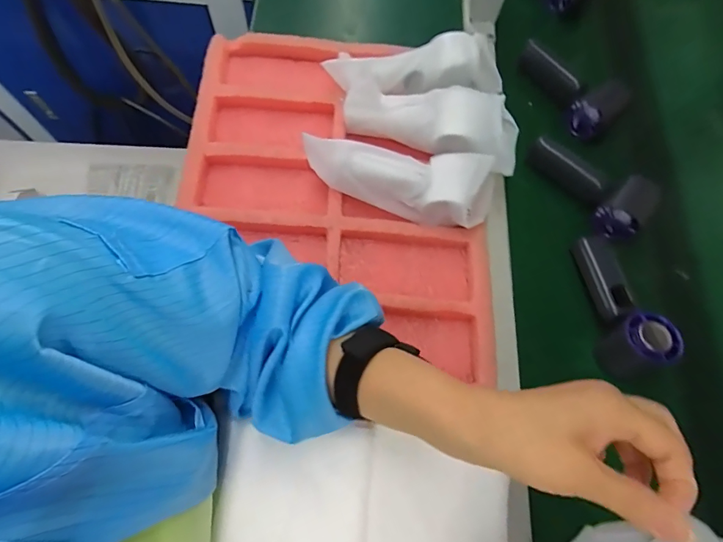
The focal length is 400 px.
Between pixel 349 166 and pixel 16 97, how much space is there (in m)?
0.867

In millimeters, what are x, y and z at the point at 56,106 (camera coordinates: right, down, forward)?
(-670, -361, 889)

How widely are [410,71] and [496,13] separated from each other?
0.653ft

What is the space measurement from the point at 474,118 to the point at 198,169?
1.007 ft

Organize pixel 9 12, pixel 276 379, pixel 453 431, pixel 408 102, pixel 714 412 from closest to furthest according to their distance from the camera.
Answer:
pixel 453 431 → pixel 276 379 → pixel 408 102 → pixel 714 412 → pixel 9 12

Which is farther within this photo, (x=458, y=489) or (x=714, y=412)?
(x=714, y=412)

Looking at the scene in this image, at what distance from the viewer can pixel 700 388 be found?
1.702ft

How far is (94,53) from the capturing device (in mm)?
736

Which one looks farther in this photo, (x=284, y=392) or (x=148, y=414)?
(x=284, y=392)

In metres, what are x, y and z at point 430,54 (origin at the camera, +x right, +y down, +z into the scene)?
(0.080, -0.251, 0.468)

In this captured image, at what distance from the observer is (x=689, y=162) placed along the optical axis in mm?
611

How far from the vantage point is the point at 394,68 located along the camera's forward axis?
1.553ft

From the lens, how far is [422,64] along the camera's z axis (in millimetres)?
471

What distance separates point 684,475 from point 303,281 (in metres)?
0.251

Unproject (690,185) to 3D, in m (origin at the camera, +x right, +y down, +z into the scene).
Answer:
(0.485, -0.125, 0.595)

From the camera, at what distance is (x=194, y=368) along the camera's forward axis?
0.833ft

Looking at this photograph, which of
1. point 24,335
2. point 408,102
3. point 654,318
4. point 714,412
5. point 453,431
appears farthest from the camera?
point 714,412

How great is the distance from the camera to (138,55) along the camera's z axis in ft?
2.515

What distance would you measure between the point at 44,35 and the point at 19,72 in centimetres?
14.5

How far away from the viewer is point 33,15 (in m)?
0.685

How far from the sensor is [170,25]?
0.710 metres

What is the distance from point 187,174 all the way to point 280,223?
0.125m

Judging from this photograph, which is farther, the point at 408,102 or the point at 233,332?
the point at 408,102
